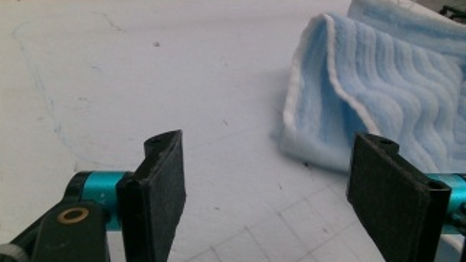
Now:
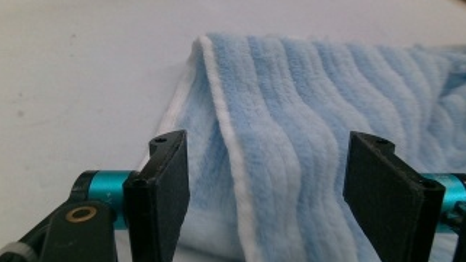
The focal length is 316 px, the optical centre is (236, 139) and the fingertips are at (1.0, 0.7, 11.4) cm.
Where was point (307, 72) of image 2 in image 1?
[384, 60]
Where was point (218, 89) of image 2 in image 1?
[332, 60]
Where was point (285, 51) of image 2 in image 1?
[376, 40]
